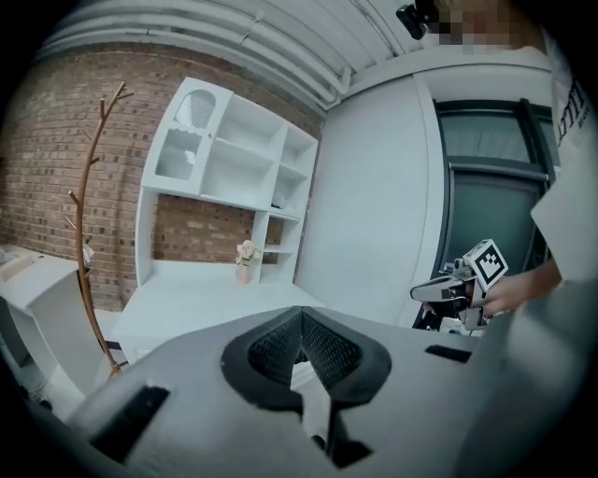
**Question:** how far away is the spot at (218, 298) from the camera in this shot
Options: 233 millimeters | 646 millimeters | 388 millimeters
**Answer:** 646 millimeters

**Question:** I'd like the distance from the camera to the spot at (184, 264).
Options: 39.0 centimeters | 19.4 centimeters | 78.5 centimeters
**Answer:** 78.5 centimeters

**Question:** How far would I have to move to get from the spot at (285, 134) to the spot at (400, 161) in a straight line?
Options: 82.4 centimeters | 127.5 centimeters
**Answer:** 82.4 centimeters

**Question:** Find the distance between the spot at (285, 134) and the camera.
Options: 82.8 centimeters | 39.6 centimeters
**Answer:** 82.8 centimeters

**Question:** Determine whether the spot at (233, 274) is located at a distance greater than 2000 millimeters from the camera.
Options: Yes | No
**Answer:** No

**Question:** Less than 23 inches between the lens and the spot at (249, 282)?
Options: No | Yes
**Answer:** No

